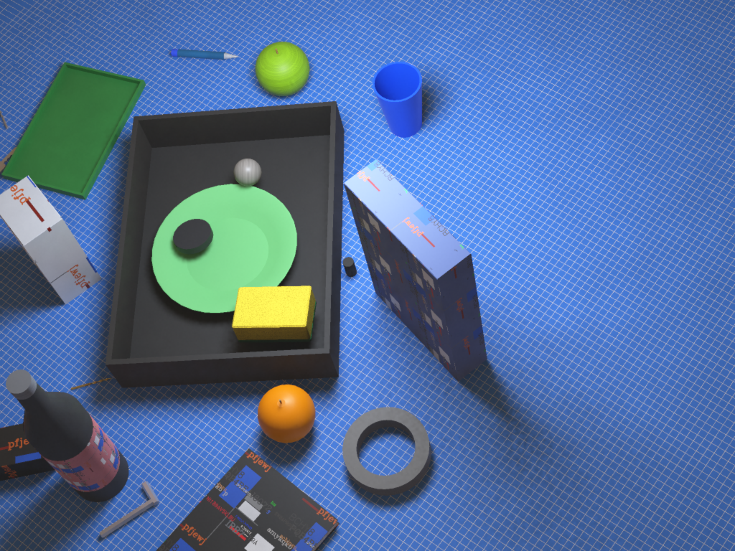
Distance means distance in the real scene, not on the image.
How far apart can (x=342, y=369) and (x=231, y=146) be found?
0.413 metres

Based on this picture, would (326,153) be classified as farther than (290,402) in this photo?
Yes

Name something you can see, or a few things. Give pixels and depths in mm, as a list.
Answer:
- ball [247,172]: 1933 mm

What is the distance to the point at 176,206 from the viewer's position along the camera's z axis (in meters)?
1.958

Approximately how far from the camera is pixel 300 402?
5.712 ft

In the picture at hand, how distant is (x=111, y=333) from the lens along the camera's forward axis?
1817 mm

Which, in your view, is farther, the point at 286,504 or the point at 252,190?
the point at 252,190

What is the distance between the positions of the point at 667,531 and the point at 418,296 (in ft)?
1.368

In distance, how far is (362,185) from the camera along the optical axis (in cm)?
162.3

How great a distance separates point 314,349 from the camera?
176.2 cm

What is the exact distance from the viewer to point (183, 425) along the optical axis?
182.0 centimetres

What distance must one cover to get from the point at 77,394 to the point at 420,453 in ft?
1.609

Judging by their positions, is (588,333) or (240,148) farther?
(240,148)

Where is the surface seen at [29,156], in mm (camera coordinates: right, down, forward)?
(-514, -182, 2071)

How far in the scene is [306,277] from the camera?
6.231 ft

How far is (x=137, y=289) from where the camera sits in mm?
1929

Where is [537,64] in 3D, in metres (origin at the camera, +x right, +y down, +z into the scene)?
(0.252, -0.314, 2.023)

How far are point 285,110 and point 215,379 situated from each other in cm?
40.8
